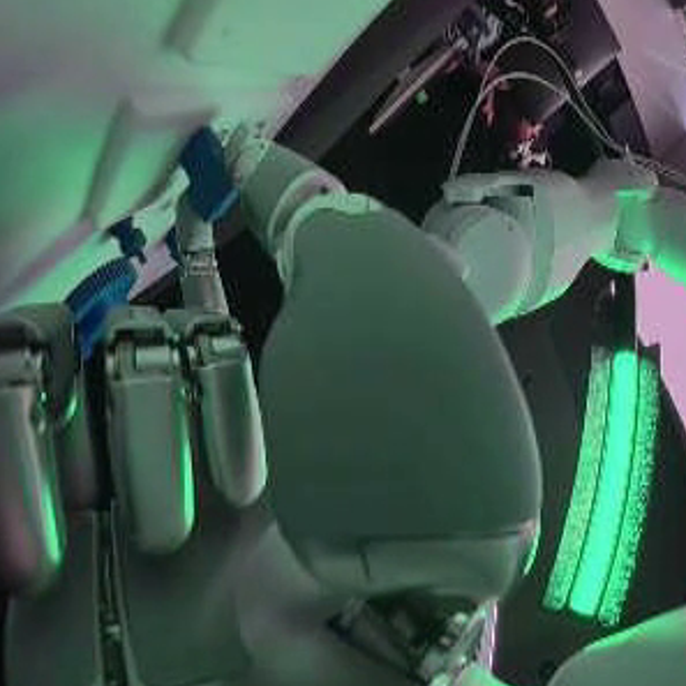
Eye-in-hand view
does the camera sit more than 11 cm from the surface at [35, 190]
No.
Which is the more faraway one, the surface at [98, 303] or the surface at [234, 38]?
surface at [98, 303]
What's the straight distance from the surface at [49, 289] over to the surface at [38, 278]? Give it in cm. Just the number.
2.0
